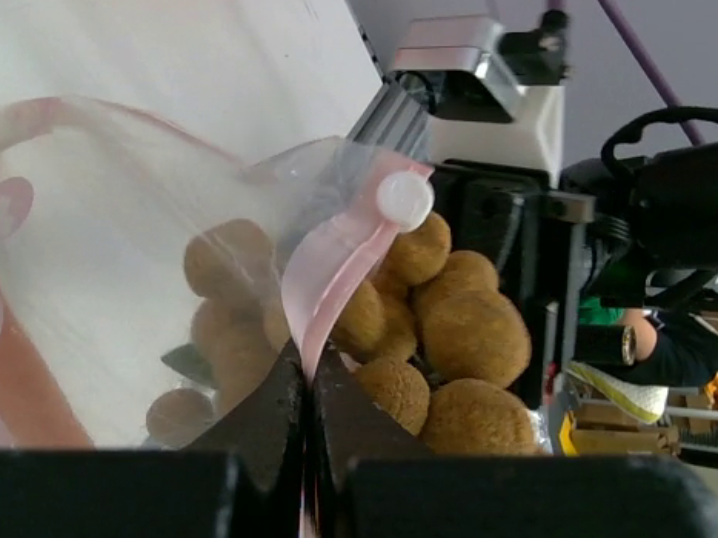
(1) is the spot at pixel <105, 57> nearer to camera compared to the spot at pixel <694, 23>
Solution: yes
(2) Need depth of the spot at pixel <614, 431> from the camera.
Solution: 4.042 m
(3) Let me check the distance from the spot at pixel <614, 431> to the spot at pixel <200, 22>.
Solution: 4.170 m
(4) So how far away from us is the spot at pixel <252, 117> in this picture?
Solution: 0.555 m
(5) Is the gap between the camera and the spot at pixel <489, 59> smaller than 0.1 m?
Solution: no
